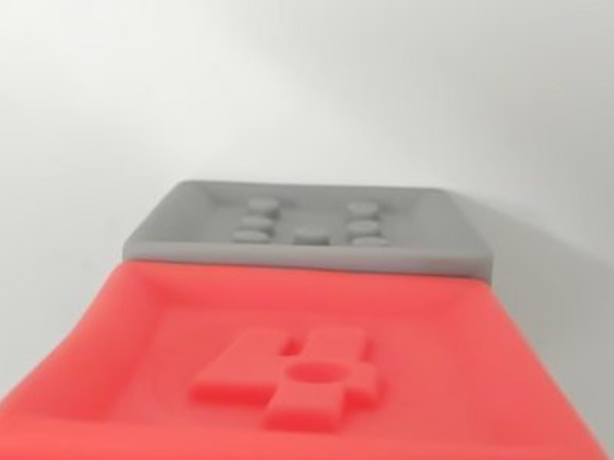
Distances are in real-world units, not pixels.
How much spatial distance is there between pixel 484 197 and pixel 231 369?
0.327ft

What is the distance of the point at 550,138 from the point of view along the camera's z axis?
16.3 centimetres

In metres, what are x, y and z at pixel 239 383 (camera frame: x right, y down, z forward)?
(-0.007, 0.015, 0.077)

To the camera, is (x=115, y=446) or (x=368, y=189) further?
(x=368, y=189)

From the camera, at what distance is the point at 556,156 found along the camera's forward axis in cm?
16.4

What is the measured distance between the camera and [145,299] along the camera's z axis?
103mm

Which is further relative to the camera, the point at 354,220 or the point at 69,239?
the point at 69,239

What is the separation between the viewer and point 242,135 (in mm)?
163

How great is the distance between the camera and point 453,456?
6.8 centimetres

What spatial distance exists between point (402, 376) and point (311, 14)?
3.76 inches

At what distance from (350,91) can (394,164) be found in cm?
1.8

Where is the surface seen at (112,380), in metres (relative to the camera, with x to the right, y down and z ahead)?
(-0.020, 0.015, 0.078)

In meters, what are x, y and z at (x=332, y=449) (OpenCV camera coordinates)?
(0.002, 0.019, 0.068)

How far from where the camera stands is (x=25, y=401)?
7.1 centimetres

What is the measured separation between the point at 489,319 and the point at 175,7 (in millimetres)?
95

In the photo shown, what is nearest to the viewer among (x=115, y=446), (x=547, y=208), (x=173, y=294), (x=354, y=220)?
(x=115, y=446)

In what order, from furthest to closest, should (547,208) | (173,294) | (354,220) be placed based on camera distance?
(547,208) > (354,220) > (173,294)

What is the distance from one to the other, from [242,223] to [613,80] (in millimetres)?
83

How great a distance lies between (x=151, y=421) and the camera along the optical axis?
71 mm

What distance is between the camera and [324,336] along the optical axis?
91mm

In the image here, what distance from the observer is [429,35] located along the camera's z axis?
15.9 centimetres

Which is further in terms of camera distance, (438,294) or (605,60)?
(605,60)

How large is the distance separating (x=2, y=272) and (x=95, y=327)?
0.305 feet
